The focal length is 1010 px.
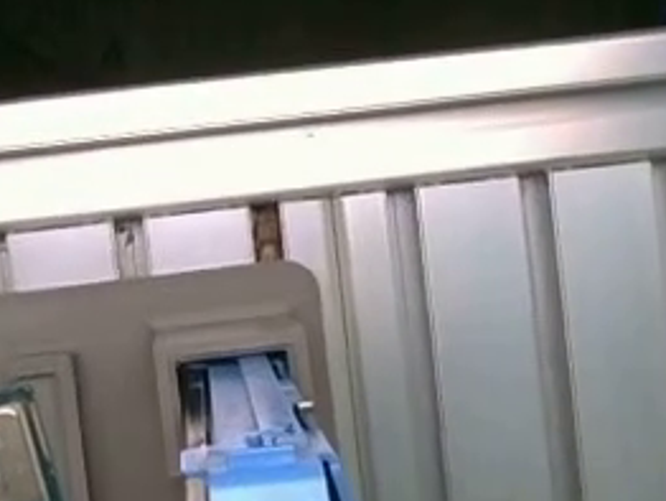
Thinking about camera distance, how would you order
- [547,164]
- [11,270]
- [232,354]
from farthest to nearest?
1. [547,164]
2. [11,270]
3. [232,354]

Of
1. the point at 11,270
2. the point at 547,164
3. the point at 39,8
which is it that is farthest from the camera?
the point at 39,8

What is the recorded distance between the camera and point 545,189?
0.992 ft

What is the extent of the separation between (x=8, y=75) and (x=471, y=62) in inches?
33.75

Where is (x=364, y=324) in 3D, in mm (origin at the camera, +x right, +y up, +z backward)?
(9, -21, -296)

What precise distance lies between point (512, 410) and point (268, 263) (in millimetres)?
84

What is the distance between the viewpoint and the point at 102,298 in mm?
280

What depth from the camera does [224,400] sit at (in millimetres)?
205

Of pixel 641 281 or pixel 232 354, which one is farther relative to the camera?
pixel 641 281

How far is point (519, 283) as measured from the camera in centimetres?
30.2

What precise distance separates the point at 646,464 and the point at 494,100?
0.380 ft

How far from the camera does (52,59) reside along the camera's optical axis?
1.052 meters

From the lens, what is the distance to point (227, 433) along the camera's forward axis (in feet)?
0.568

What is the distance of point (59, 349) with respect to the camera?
0.276 m

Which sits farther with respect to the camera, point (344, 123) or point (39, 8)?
point (39, 8)

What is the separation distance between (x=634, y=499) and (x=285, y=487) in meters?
0.201

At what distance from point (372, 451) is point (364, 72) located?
11.0cm

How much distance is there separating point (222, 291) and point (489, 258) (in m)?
0.079

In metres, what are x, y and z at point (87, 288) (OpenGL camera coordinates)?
(-0.070, -0.011, -0.280)

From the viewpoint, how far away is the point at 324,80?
290 millimetres

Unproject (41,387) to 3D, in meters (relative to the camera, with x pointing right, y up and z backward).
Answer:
(-0.079, -0.037, -0.269)

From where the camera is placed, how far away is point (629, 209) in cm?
30.5

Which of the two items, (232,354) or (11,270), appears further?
(11,270)
